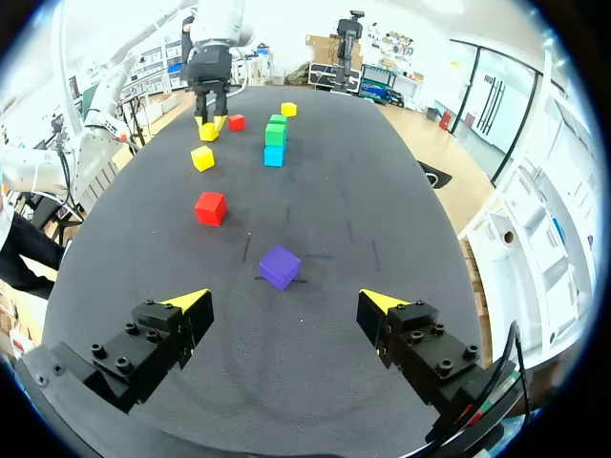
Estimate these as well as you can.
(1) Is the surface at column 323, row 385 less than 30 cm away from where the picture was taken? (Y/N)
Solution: Y.
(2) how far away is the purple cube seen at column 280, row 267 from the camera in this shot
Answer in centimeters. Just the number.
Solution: 18.8
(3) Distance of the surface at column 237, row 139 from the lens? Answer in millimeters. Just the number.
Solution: 393
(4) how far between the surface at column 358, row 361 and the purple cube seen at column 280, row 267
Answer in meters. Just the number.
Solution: 0.124
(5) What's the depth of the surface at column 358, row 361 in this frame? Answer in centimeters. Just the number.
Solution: 15.6
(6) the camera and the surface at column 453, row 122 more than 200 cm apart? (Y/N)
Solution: Y.
